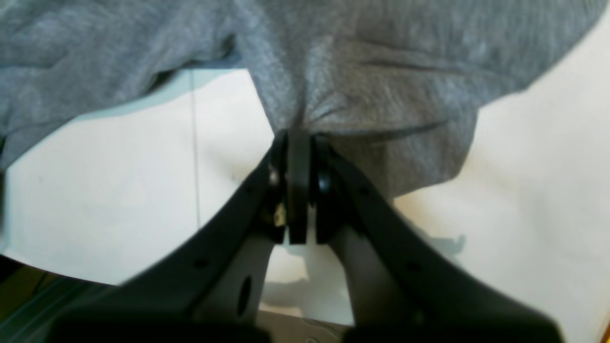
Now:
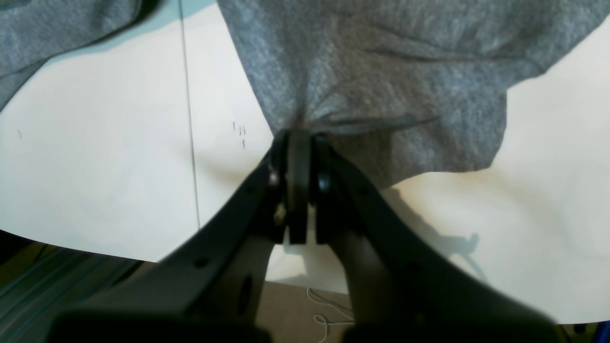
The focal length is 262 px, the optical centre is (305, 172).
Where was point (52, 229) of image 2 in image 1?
[62, 262]
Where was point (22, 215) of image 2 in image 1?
[35, 248]
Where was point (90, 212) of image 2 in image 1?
[99, 247]
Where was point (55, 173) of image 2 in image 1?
[71, 212]
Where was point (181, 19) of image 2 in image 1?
[189, 93]
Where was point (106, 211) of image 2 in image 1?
[114, 246]
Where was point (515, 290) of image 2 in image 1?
hidden
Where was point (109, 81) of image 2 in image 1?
[126, 138]
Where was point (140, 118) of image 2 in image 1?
[150, 169]
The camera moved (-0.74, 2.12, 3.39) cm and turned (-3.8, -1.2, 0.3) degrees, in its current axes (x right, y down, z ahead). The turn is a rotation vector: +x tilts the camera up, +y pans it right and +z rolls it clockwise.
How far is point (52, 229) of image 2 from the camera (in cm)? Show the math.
Same point in image 1: (62, 262)
Lens distortion: small
Corrected for the turn = (62, 262) rotated by (3.8, 1.2, -0.3) degrees = (77, 243)
Parallax in x = 77 - 52 = 25 px
Pixels from centre = 77 - 305 = -228 px
Depth = (focal length * move right - pixels from centre * move ahead) / parallax = (262 * (-0.74) - (-228) * 3.39) / 25 = (-193.88 - (-772.92)) / 25 = 579.04 / 25 = 23.2 cm
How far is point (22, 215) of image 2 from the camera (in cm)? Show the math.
Same point in image 1: (35, 248)
Lens distortion: small
Corrected for the turn = (35, 248) rotated by (3.8, 1.2, -0.3) degrees = (51, 229)
Parallax in x = 51 - 22 = 29 px
Pixels from centre = 51 - 305 = -254 px
Depth = (focal length * move right - pixels from centre * move ahead) / parallax = (262 * (-0.74) - (-254) * 3.39) / 29 = (-193.88 - (-861.06)) / 29 = 667.18 / 29 = 23.0 cm
